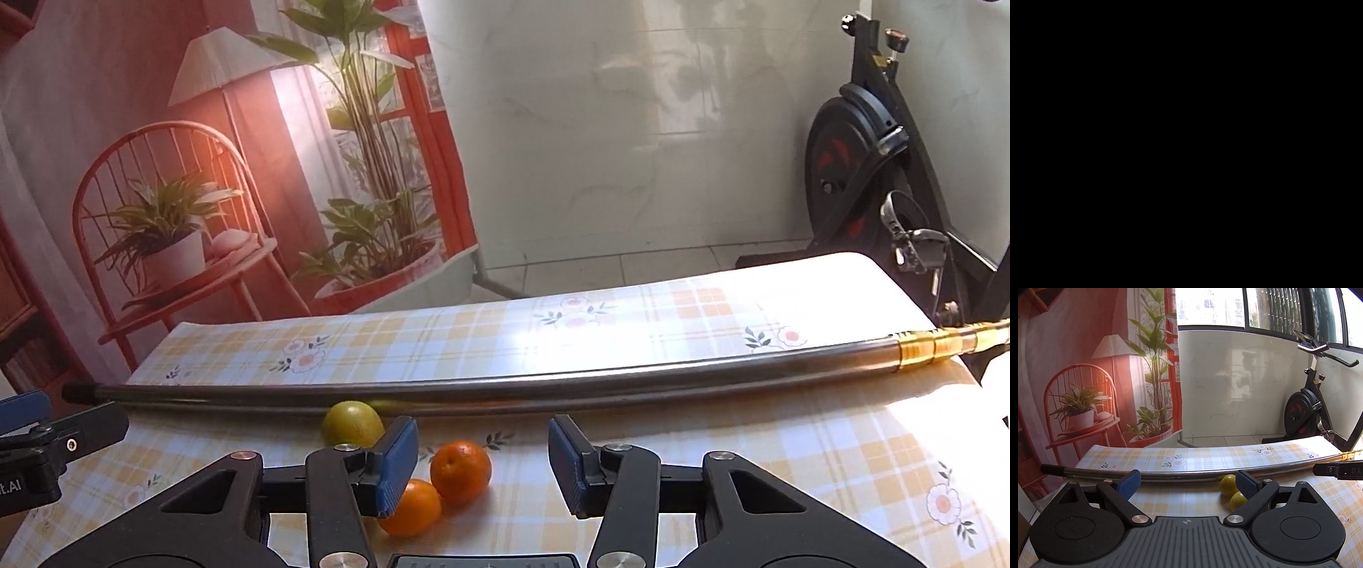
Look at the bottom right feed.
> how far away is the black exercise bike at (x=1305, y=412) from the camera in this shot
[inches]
approx. 39.6 inches
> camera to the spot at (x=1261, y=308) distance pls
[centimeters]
approx. 112.8 centimeters
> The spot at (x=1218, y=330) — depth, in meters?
approx. 1.118 meters
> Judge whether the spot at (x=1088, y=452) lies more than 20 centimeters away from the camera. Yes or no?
yes
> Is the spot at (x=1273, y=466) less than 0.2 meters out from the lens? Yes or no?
no
